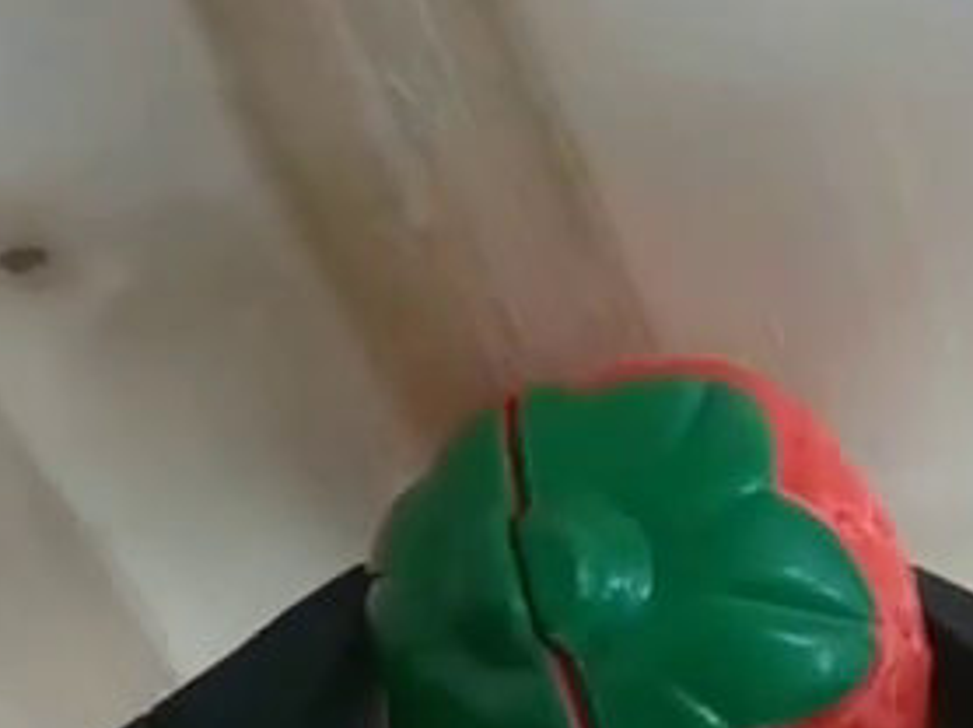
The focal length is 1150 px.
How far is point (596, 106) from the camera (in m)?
0.098
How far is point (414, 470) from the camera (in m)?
0.111
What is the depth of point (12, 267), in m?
0.098
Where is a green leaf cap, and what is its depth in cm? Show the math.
Position in the image: (631, 652)
Edge pixels: (378, 642), (869, 592)
Apparent size = sqrt((869 - 378)^2 + (642 - 592)^2) = 494 px
Physical size ≈ 3.6 cm
Distance from the camera = focal length * physical size / apparent size = 1150 * 3.6 / 494 = 8.4 cm
